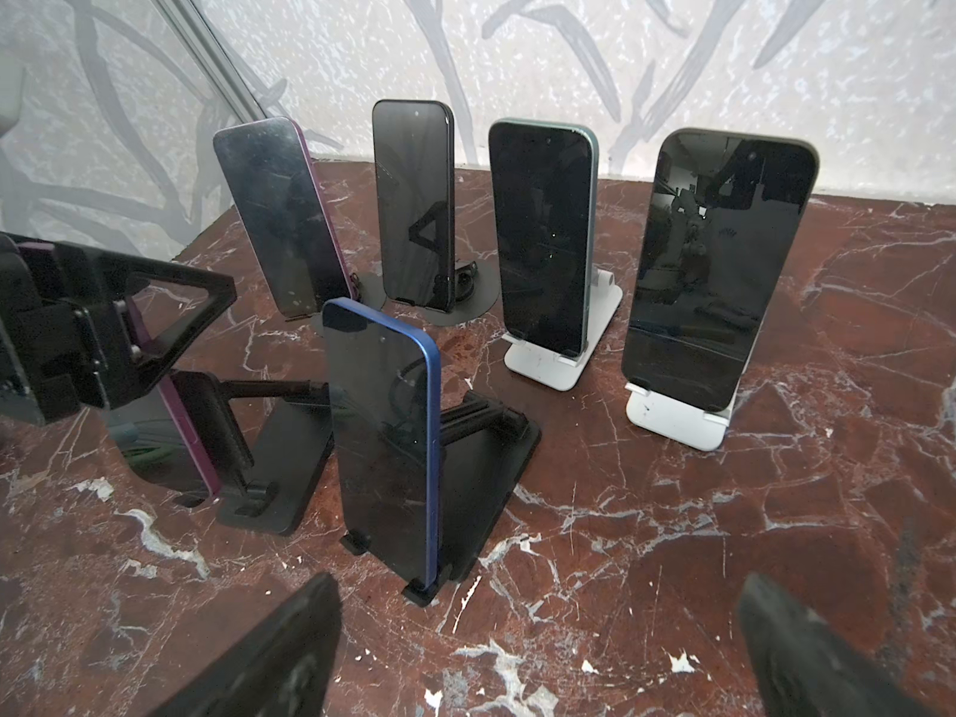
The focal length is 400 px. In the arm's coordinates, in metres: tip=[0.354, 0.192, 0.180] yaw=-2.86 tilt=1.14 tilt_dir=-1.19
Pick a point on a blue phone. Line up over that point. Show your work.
Blue phone: at (385, 435)
Where the gripper would land: (599, 655)
Gap right in the image ~ -0.089 m
Gap up in the image ~ 0.077 m
Image right, in the arm's axes = (cos(yaw), sin(yaw)) = (cos(-2.86), sin(-2.86)) = (-0.961, -0.278)
Image up, in the arm's axes = (-sin(yaw), cos(yaw)) = (0.278, -0.961)
Move = gap right * image right + gap up * image up = -0.089 * (-0.961, -0.278) + 0.077 * (0.278, -0.961) = (0.107, -0.049) m
Target = tip + move = (0.354, 0.192) + (0.107, -0.049) = (0.461, 0.143) m
Distance to move = sqrt(0.107**2 + (-0.049)**2) = 0.118 m
Already lined up (within 0.02 m)? 0.118 >= 0.02, so no
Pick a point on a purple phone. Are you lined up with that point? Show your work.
Purple phone: at (163, 447)
Where the gripper would land: (599, 655)
Gap right in the image ~ -0.233 m
Gap up in the image ~ 0.086 m
Image right, in the arm's axes = (cos(yaw), sin(yaw)) = (cos(-2.86), sin(-2.86)) = (-0.961, -0.278)
Image up, in the arm's axes = (-sin(yaw), cos(yaw)) = (0.278, -0.961)
Move = gap right * image right + gap up * image up = -0.233 * (-0.961, -0.278) + 0.086 * (0.278, -0.961) = (0.248, -0.018) m
Target = tip + move = (0.354, 0.192) + (0.248, -0.018) = (0.602, 0.174) m
Distance to move = sqrt(0.248**2 + (-0.018)**2) = 0.249 m
Lined up (within 0.02 m)? 0.249 >= 0.02, so no
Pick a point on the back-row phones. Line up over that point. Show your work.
Back-row phones: at (545, 236)
Where the gripper would land: (599, 655)
Gap right in the image ~ -0.008 m
Gap up in the image ~ 0.202 m
Image right, in the arm's axes = (cos(yaw), sin(yaw)) = (cos(-2.86), sin(-2.86)) = (-0.961, -0.278)
Image up, in the arm's axes = (-sin(yaw), cos(yaw)) = (0.278, -0.961)
Move = gap right * image right + gap up * image up = -0.008 * (-0.961, -0.278) + 0.202 * (0.278, -0.961) = (0.064, -0.192) m
Target = tip + move = (0.354, 0.192) + (0.064, -0.192) = (0.418, 0.000) m
Distance to move = sqrt(0.064**2 + (-0.192)**2) = 0.202 m
Already lined up (within 0.02 m)? 0.202 >= 0.02, so no
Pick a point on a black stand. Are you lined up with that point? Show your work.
Black stand: at (273, 460)
Where the gripper would land: (599, 655)
Gap right in the image ~ -0.254 m
Gap up in the image ~ 0.123 m
Image right, in the arm's axes = (cos(yaw), sin(yaw)) = (cos(-2.86), sin(-2.86)) = (-0.961, -0.278)
Image up, in the arm's axes = (-sin(yaw), cos(yaw)) = (0.278, -0.961)
Move = gap right * image right + gap up * image up = -0.254 * (-0.961, -0.278) + 0.123 * (0.278, -0.961) = (0.278, -0.048) m
Target = tip + move = (0.354, 0.192) + (0.278, -0.048) = (0.632, 0.144) m
Distance to move = sqrt(0.278**2 + (-0.048)**2) = 0.282 m
Lined up (within 0.02 m)? 0.282 >= 0.02, so no
